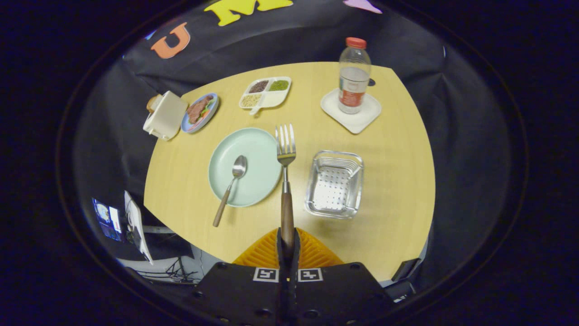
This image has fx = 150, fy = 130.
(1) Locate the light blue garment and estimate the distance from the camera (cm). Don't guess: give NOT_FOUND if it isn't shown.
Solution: NOT_FOUND
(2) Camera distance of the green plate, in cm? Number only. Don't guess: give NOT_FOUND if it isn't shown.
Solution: 31.9
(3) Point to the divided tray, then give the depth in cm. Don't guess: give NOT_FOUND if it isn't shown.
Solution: [267, 93], 39.4cm
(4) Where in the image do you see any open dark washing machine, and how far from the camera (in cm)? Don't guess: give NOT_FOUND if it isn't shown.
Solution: NOT_FOUND
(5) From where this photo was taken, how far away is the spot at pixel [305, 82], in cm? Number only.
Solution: 40.1
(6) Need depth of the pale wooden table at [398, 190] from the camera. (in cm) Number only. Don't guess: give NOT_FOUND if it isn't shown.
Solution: 24.0
